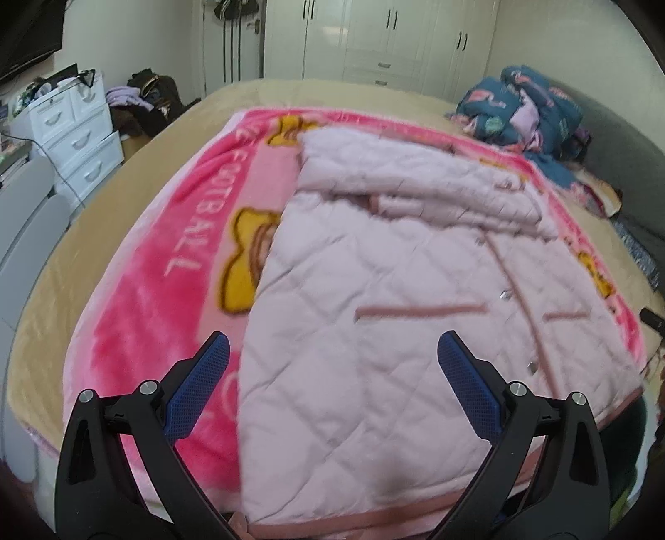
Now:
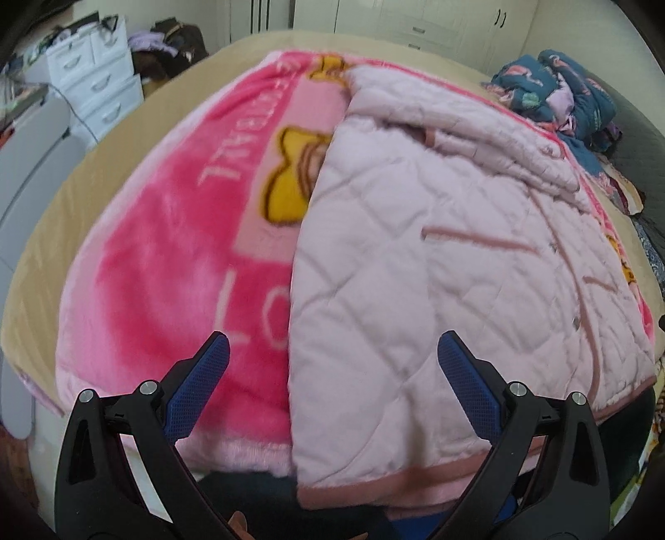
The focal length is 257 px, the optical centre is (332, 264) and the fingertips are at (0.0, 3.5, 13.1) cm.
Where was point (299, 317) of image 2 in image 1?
[242, 403]
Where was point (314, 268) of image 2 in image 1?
[255, 360]
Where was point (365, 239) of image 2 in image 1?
[301, 329]
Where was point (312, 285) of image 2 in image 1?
[253, 376]
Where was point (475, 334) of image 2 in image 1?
[402, 405]
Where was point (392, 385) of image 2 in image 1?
[321, 451]
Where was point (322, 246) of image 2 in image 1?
[262, 340]
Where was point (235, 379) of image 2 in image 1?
[205, 444]
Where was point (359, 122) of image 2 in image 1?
[306, 198]
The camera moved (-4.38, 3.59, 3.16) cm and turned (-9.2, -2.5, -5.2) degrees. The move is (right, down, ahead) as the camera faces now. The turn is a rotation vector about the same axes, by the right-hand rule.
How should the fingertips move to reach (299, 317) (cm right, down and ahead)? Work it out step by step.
Match in image 1: (242, 403)
Lens distortion: too large to triangulate
Depth by eye ≈ 13.9 cm
Right of the camera = (x - centre x) · depth / focal length = (299 - 332) · 13.9 / 257 = -1.8 cm
Down from the camera = (y - centre y) · depth / focal length = (317 - 264) · 13.9 / 257 = 2.9 cm
From the fingertips = (right, down, depth) - fingertips = (-1.8, 2.9, 13.9) - (0.0, 3.5, 13.1) = (-1.8, -0.6, 0.8) cm
Would the fingertips close on that exact spot? maybe
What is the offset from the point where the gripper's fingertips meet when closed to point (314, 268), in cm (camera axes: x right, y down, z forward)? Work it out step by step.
Match in image 1: (255, 360)
Lens distortion: too large to triangulate
Depth by eye ≈ 15.7 cm
Right of the camera = (x - centre x) · depth / focal length = (314 - 332) · 15.7 / 257 = -1.1 cm
Down from the camera = (y - centre y) · depth / focal length = (268 - 264) · 15.7 / 257 = 0.2 cm
From the fingertips = (right, down, depth) - fingertips = (-1.1, 0.2, 15.7) - (0.0, 3.5, 13.1) = (-1.1, -3.3, 2.6) cm
Would the fingertips close on that exact spot? no
